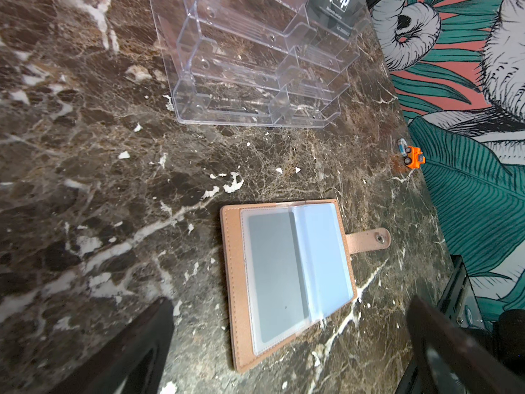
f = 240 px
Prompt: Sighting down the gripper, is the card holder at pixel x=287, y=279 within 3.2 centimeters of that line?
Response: No.

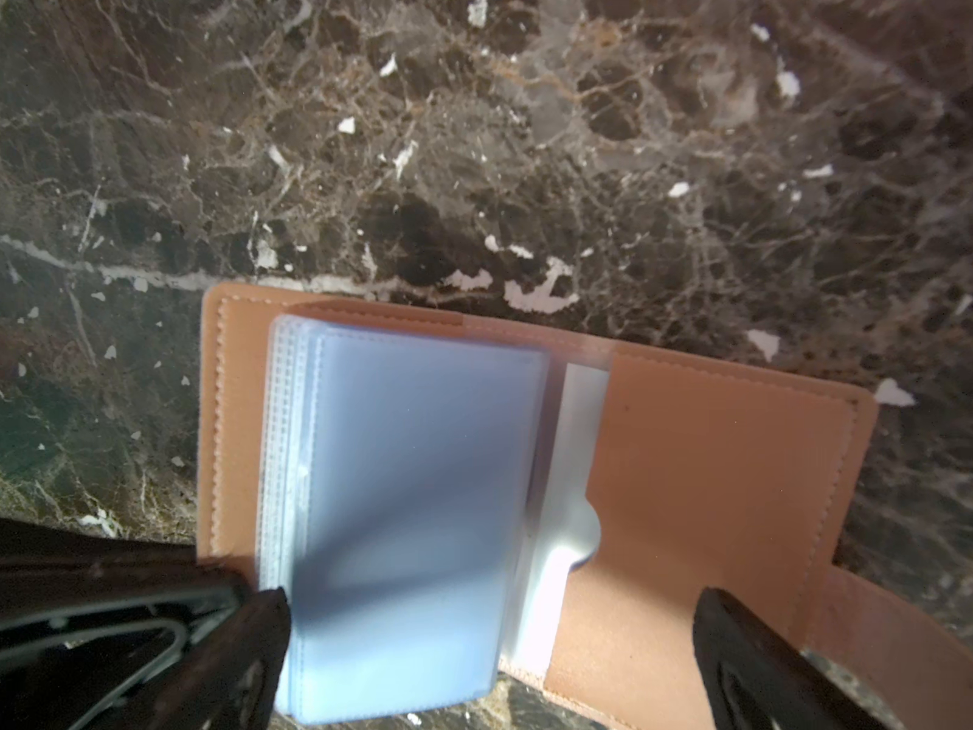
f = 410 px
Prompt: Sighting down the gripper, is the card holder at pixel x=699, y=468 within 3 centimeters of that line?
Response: No.

